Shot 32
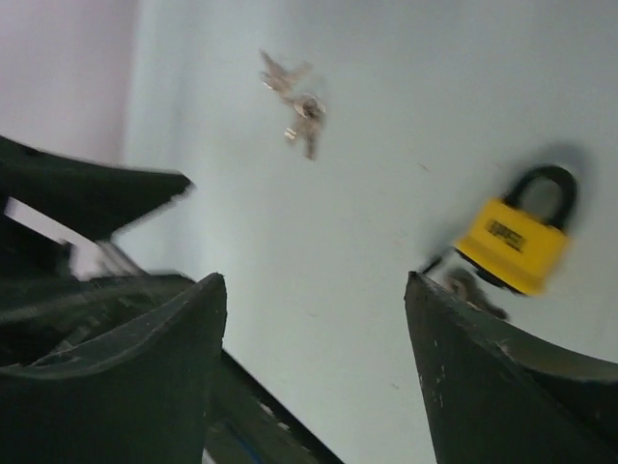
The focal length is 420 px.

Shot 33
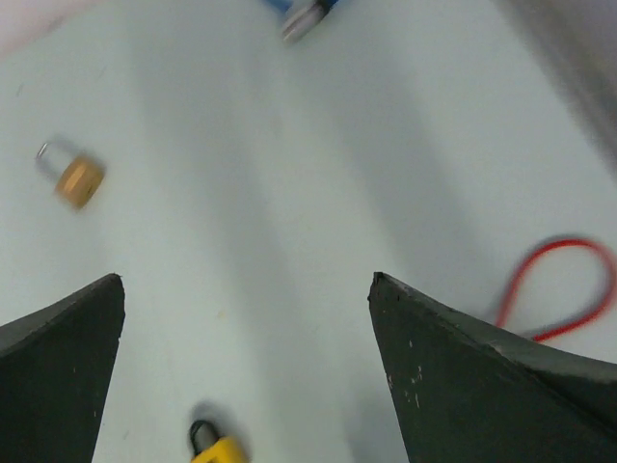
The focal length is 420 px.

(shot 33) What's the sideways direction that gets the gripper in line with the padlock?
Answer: left
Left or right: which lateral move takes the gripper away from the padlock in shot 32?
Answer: left
